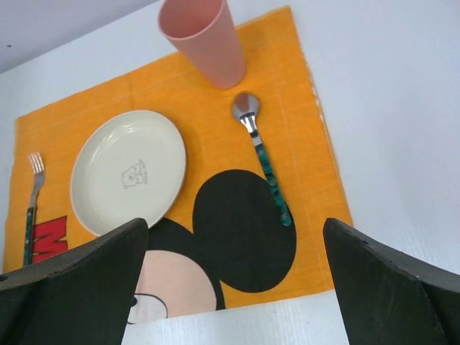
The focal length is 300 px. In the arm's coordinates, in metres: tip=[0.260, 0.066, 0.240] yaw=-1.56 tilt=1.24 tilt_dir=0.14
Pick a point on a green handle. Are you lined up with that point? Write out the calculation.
Green handle: pixel (286, 221)
Going straight down, the gripper lands at: (299, 261)
Error right in the image: about -0.013 m
Error up in the image: about 0.048 m
Image right, in the arm's axes = (cos(yaw), sin(yaw)) = (cos(-1.56), sin(-1.56)) = (0.011, -1.000)
Image up, in the arm's axes = (-sin(yaw), cos(yaw)) = (1.000, 0.011)
Move = error right * image right + error up * image up = -0.013 * (0.011, -1.000) + 0.048 * (1.000, 0.011) = (0.048, 0.014) m
Target = tip + move = (0.260, 0.066) + (0.048, 0.014) = (0.308, 0.080) m
Length of the move = sqrt(0.048^2 + 0.014^2) = 0.050 m
Lined up (within 0.02 m)? 0.050 >= 0.02, so no
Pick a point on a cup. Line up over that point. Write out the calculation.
Cup: pixel (214, 38)
Going straight down, the gripper lands at: (299, 261)
Error right in the image: about -0.068 m
Error up in the image: about 0.247 m
Image right, in the arm's axes = (cos(yaw), sin(yaw)) = (cos(-1.56), sin(-1.56)) = (0.011, -1.000)
Image up, in the arm's axes = (-sin(yaw), cos(yaw)) = (1.000, 0.011)
Move = error right * image right + error up * image up = -0.068 * (0.011, -1.000) + 0.247 * (1.000, 0.011) = (0.246, 0.071) m
Target = tip + move = (0.260, 0.066) + (0.246, 0.071) = (0.506, 0.137) m
Length of the move = sqrt(0.246^2 + 0.071^2) = 0.256 m
Lined up already (within 0.02 m)? 0.256 >= 0.02, so no
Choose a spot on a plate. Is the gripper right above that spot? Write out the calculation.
Plate: pixel (128, 172)
Going straight down, the gripper lands at: (299, 261)
Error right in the image: about -0.254 m
Error up in the image: about 0.139 m
Image right, in the arm's axes = (cos(yaw), sin(yaw)) = (cos(-1.56), sin(-1.56)) = (0.011, -1.000)
Image up, in the arm's axes = (-sin(yaw), cos(yaw)) = (1.000, 0.011)
Move = error right * image right + error up * image up = -0.254 * (0.011, -1.000) + 0.139 * (1.000, 0.011) = (0.136, 0.256) m
Target = tip + move = (0.260, 0.066) + (0.136, 0.256) = (0.396, 0.322) m
Length of the move = sqrt(0.136^2 + 0.256^2) = 0.290 m
Lined up (within 0.02 m)? 0.290 >= 0.02, so no
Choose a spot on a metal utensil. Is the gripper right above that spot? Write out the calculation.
Metal utensil: pixel (246, 104)
Going straight down, the gripper lands at: (299, 261)
Error right in the image: about -0.062 m
Error up in the image: about 0.220 m
Image right, in the arm's axes = (cos(yaw), sin(yaw)) = (cos(-1.56), sin(-1.56)) = (0.011, -1.000)
Image up, in the arm's axes = (-sin(yaw), cos(yaw)) = (1.000, 0.011)
Move = error right * image right + error up * image up = -0.062 * (0.011, -1.000) + 0.220 * (1.000, 0.011) = (0.219, 0.064) m
Target = tip + move = (0.260, 0.066) + (0.219, 0.064) = (0.479, 0.130) m
Length of the move = sqrt(0.219^2 + 0.064^2) = 0.228 m
Lined up (within 0.02 m)? 0.228 >= 0.02, so no
